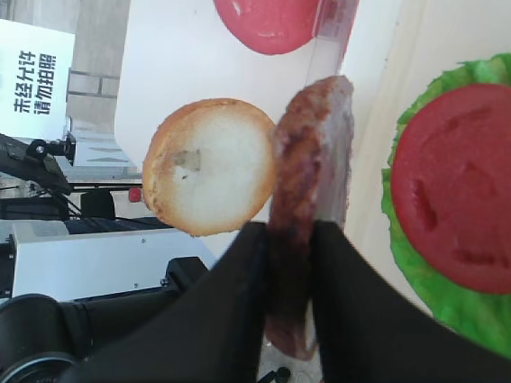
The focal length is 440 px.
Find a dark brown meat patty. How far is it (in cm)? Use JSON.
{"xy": [306, 175], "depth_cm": 10.7}
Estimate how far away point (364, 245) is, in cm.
25.9
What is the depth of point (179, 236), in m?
1.034
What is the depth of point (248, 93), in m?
0.376
